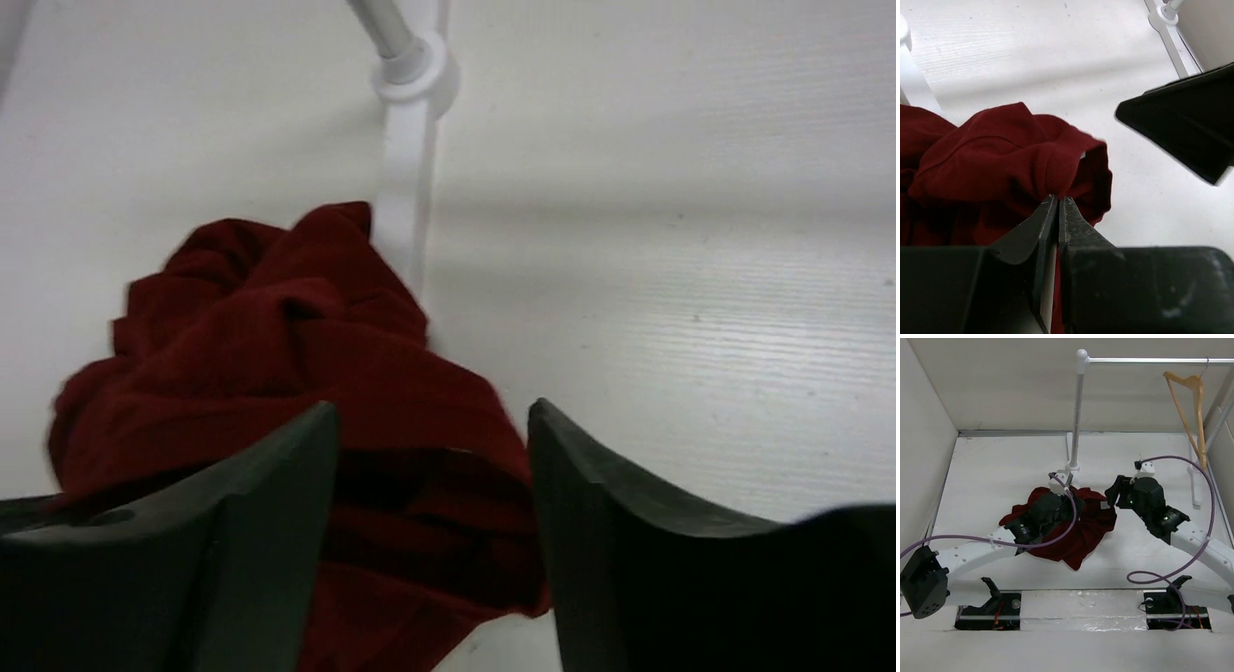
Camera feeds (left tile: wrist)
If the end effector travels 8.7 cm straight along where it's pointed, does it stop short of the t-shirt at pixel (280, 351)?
no

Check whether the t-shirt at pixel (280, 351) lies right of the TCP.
no

